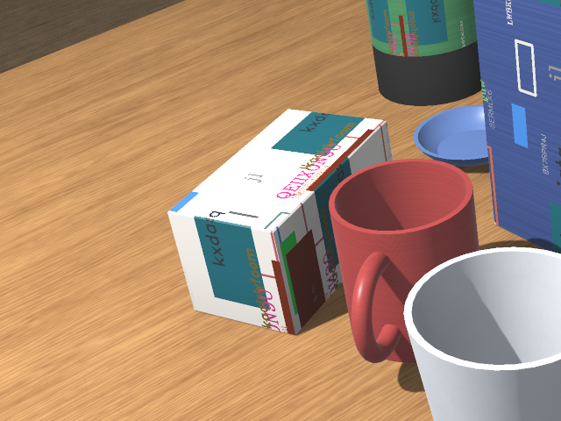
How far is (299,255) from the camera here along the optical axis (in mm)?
581

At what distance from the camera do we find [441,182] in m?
0.568

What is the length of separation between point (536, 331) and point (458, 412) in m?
0.067

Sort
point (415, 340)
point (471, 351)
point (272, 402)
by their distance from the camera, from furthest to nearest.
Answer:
point (272, 402) > point (471, 351) > point (415, 340)

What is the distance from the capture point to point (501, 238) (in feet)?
2.084

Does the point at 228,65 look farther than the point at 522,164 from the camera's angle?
Yes

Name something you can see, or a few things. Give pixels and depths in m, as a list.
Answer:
- bowl (455, 136): 0.743 m

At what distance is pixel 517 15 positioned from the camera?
0.552 meters

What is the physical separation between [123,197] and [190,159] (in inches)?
2.46

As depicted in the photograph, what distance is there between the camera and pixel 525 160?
0.597 metres

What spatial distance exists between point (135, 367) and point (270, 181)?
127 millimetres

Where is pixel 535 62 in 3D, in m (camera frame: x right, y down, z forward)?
(0.131, -0.076, 0.556)

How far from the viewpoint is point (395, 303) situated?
1.759 feet

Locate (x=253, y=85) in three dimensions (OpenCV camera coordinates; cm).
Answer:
(-2.2, -10.3, 88.9)

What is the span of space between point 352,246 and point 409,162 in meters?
0.067

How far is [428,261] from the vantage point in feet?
1.714

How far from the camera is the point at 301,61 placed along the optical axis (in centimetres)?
91.4
